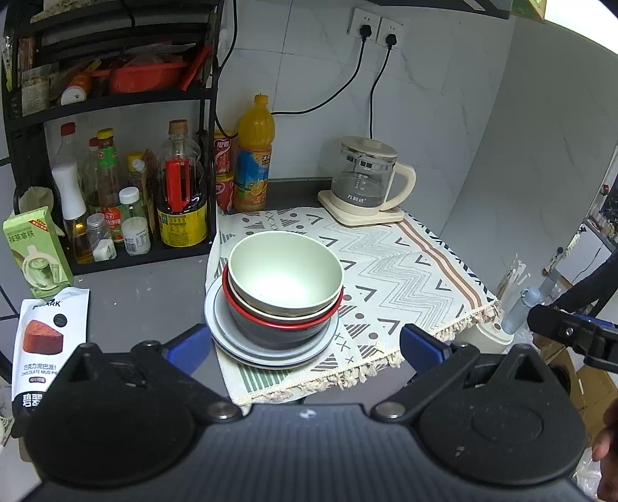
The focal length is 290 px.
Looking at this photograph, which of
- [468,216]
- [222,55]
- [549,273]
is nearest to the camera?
[222,55]

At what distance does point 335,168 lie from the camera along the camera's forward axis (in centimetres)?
82.3

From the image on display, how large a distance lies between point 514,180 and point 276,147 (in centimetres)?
98.0

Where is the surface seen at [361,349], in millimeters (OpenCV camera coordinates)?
(88, 147, 439)

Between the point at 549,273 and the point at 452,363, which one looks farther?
the point at 549,273

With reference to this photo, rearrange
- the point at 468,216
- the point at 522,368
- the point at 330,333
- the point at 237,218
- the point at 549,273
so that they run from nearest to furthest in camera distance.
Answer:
the point at 522,368 → the point at 330,333 → the point at 237,218 → the point at 549,273 → the point at 468,216

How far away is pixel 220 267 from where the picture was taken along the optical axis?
0.52 meters

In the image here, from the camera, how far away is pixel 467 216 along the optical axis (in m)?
1.20

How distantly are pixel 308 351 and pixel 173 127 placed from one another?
0.41 m

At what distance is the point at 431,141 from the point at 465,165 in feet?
1.04

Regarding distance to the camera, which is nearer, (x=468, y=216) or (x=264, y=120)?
(x=264, y=120)

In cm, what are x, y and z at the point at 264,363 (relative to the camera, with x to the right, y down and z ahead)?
(-5.5, 13.7, 35.4)

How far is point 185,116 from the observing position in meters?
0.53

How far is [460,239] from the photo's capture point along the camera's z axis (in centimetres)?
126.1

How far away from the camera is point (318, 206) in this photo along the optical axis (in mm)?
759

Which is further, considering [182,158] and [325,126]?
[325,126]

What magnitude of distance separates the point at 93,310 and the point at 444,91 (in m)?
1.14

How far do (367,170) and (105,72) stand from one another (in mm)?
582

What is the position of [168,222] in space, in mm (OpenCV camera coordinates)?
(-249, -64, 478)

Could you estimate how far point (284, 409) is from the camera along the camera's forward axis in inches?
2.36

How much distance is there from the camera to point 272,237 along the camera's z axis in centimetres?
42.2

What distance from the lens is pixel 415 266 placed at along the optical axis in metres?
0.63

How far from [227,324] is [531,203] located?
3.882 feet
